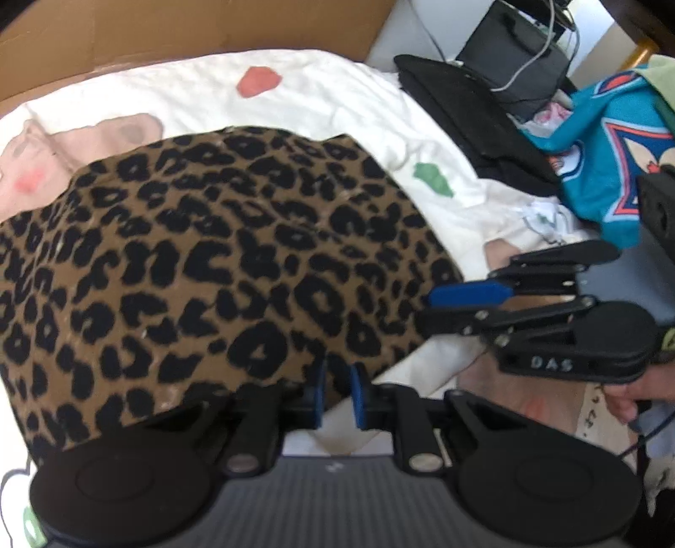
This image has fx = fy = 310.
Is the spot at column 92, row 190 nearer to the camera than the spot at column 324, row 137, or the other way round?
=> spot at column 92, row 190
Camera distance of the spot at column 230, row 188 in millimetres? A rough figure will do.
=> 169
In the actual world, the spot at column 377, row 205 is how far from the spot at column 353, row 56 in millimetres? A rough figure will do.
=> 362
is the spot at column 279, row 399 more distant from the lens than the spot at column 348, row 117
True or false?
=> false
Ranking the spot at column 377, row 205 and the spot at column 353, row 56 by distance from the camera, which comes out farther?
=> spot at column 353, row 56
